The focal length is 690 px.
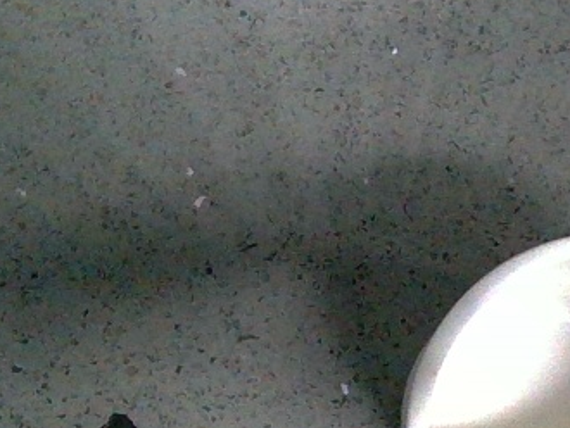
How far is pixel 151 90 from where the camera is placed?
0.255 meters

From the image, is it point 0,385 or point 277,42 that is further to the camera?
point 277,42

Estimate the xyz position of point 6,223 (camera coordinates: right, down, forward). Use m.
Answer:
(-0.094, 0.004, 0.245)

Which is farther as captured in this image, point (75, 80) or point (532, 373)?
point (75, 80)

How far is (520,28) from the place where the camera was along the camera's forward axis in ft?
0.819

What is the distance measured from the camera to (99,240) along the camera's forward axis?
24.0cm

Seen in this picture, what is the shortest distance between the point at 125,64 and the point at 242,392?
0.408 ft

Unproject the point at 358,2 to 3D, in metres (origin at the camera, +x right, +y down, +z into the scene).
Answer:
(0.027, -0.076, 0.258)

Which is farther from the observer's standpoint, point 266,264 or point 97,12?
point 97,12

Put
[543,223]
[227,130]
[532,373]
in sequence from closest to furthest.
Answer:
[532,373]
[543,223]
[227,130]

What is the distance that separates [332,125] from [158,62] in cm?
6.7

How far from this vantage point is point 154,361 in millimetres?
226

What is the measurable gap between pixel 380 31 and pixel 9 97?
134 mm

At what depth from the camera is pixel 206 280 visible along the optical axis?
0.763 ft

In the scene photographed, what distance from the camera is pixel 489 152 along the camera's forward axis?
0.774ft

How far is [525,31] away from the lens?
9.80 inches

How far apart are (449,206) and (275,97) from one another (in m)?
0.072

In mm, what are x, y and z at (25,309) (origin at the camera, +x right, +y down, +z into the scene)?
(-86, 32, 235)

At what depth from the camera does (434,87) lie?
0.805 ft

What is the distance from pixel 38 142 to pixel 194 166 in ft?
0.183

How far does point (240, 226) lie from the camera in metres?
0.236

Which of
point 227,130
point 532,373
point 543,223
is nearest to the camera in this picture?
point 532,373

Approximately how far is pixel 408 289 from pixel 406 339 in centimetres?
1.7
